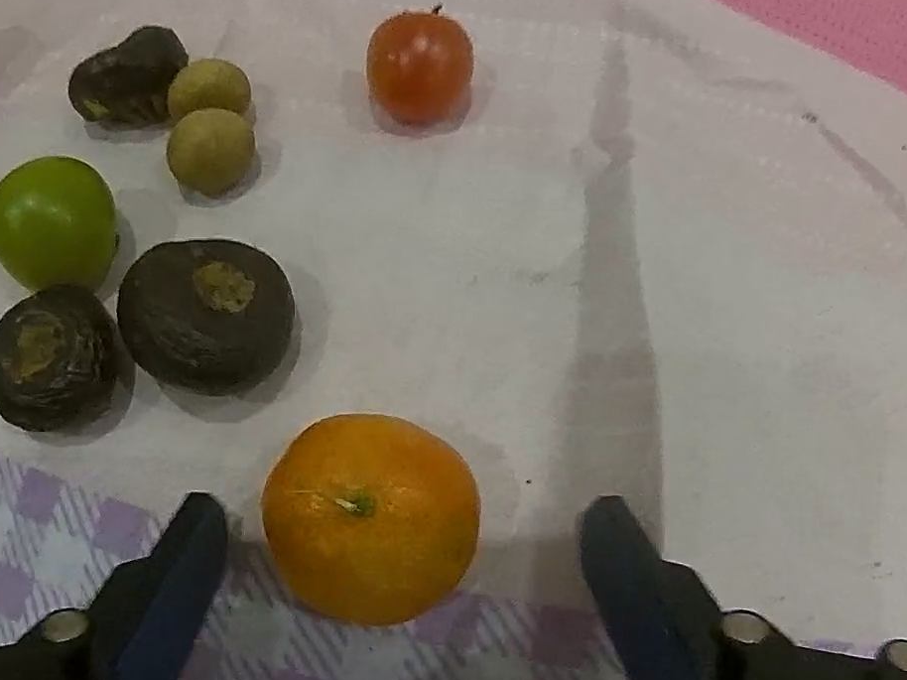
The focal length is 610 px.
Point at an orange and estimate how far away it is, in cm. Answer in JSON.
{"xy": [369, 504], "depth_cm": 10.3}
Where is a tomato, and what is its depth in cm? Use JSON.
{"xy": [419, 57], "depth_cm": 15.7}
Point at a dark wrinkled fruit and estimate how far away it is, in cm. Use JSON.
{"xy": [203, 308], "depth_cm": 12.5}
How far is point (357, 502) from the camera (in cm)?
10.3
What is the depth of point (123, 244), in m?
0.162
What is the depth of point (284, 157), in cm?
17.4
